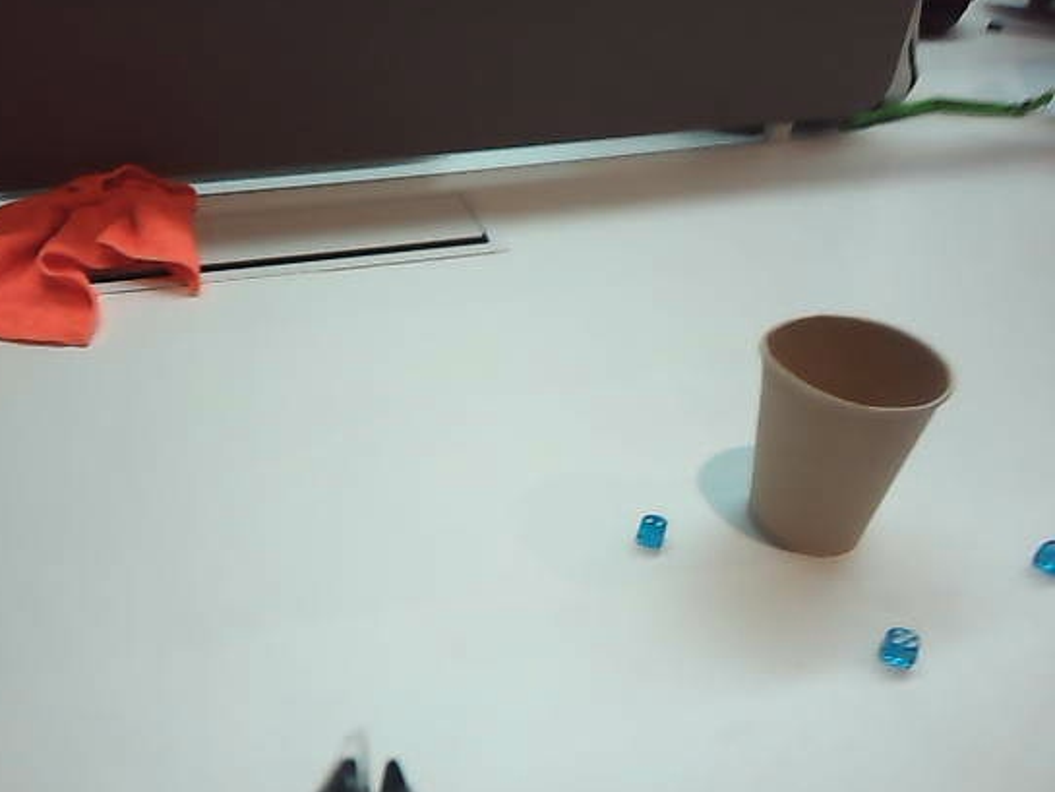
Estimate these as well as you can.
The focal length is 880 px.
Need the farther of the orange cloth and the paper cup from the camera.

Comparing the paper cup and the orange cloth, the more distant object is the orange cloth.

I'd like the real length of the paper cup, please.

The estimated length of the paper cup is 0.106 meters.

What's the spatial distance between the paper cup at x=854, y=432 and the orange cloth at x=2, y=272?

Measured in 3D, the distance from the paper cup at x=854, y=432 to the orange cloth at x=2, y=272 is 0.540 meters.

